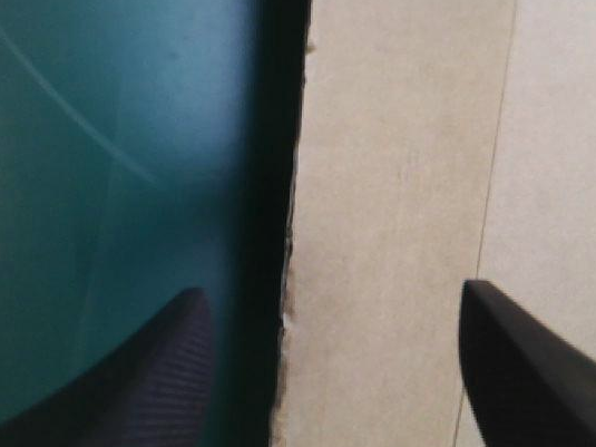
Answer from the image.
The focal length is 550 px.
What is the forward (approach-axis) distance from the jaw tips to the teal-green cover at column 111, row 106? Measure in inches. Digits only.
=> 2.7
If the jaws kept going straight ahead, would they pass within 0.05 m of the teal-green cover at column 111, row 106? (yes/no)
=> No
